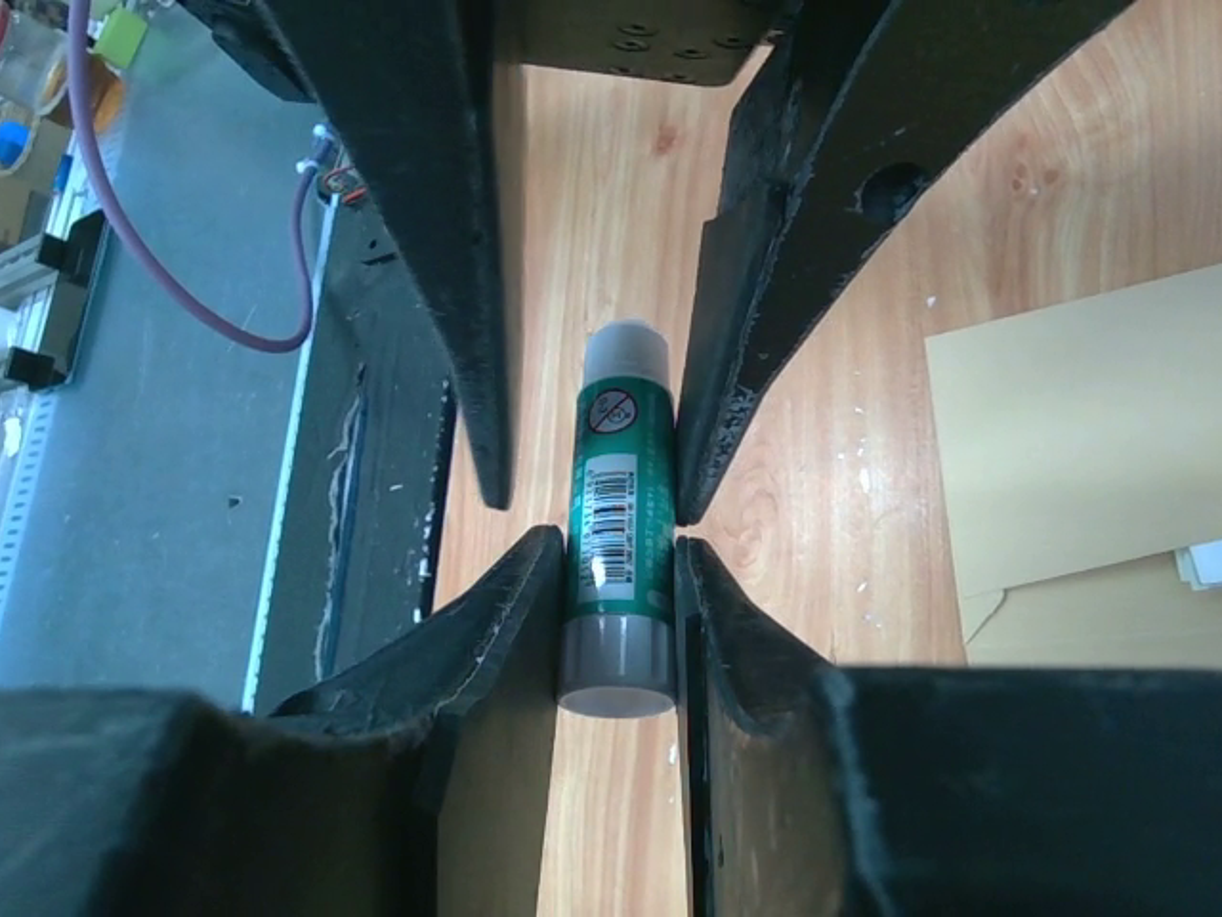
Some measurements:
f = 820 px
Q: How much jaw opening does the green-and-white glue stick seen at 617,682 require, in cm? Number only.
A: 1.7
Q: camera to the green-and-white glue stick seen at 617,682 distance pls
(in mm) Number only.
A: 124
